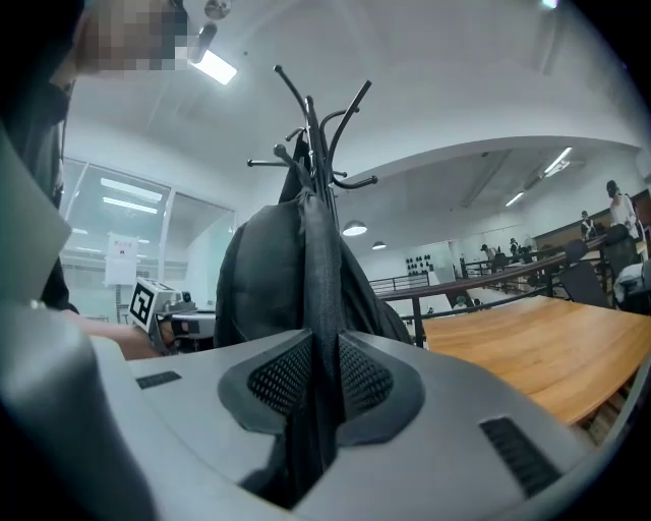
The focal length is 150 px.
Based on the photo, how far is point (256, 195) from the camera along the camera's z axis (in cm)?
226.0

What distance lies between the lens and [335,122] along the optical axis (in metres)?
1.679

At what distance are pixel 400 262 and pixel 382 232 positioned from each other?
7.165 ft

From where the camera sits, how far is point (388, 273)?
673.9 cm

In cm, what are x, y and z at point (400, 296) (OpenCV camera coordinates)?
(60.4, 34.6, 118.2)

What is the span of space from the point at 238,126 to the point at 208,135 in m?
0.440

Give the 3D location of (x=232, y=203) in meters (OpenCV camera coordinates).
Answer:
(-1.396, -0.763, 2.008)

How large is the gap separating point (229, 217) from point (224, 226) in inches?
6.13

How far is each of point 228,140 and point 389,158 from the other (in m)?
2.197

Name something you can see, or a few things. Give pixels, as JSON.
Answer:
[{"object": "bag", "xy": [258, 274]}, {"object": "rack", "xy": [317, 122]}]

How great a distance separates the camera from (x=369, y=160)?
142.5 centimetres

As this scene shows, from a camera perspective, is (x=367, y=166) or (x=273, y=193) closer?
(x=367, y=166)

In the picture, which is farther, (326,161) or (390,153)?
(390,153)

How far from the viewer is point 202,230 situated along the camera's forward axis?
1.758 meters

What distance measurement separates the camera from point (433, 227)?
4.991 metres

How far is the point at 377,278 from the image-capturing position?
680.9 cm

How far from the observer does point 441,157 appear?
1.156 metres

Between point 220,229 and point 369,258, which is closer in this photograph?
point 220,229
